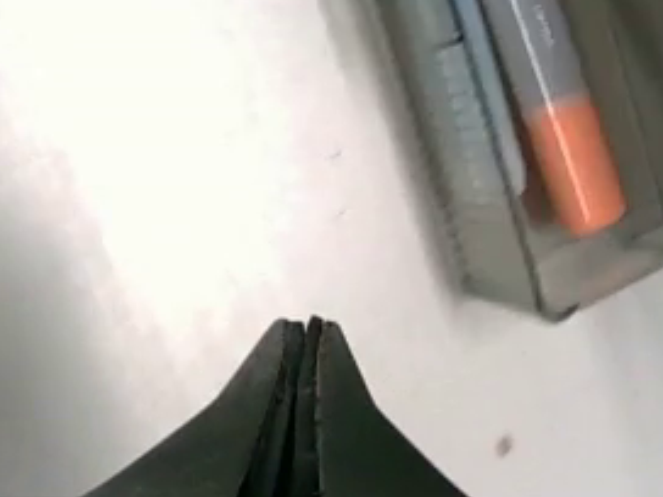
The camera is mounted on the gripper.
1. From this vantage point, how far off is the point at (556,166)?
~30.6 centimetres.
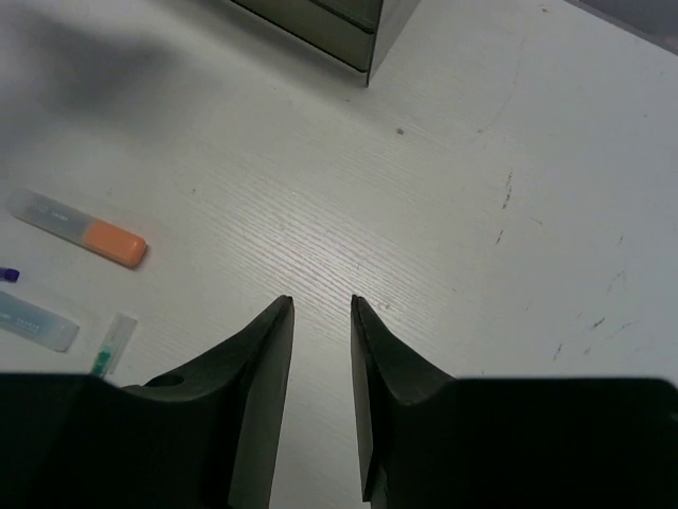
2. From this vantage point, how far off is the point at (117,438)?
~3.8 centimetres.
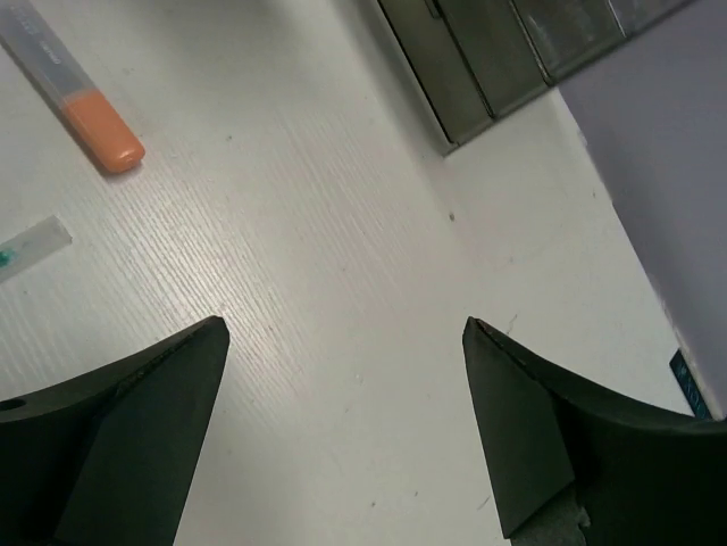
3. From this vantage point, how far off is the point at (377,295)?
~33.0 centimetres.
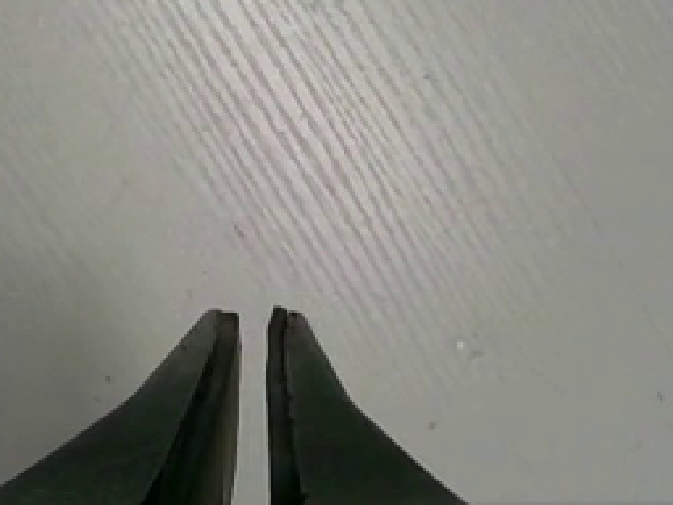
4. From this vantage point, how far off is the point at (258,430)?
~10.0 centimetres.
